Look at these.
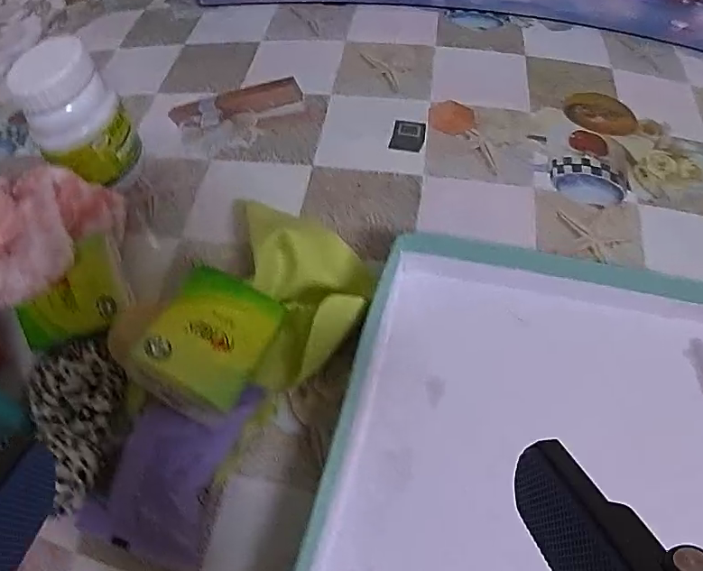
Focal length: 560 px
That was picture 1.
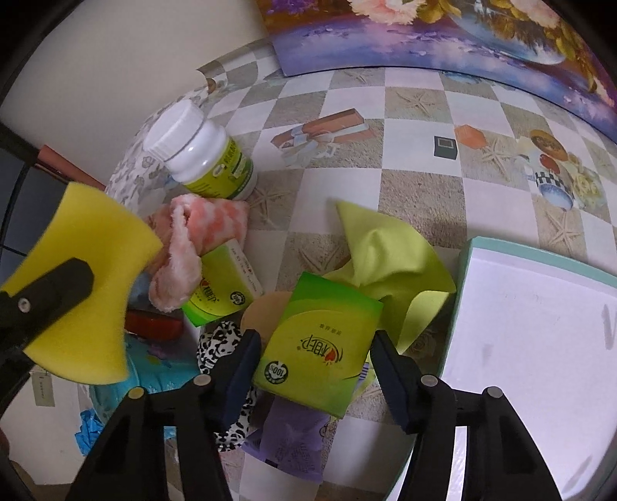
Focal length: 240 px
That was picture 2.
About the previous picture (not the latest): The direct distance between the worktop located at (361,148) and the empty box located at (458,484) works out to 20.3cm.
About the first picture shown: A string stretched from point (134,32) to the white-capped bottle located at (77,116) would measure 20.9cm.
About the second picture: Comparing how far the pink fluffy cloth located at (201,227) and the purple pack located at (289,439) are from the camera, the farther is the pink fluffy cloth.
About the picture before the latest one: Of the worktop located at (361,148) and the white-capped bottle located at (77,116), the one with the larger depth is the worktop.
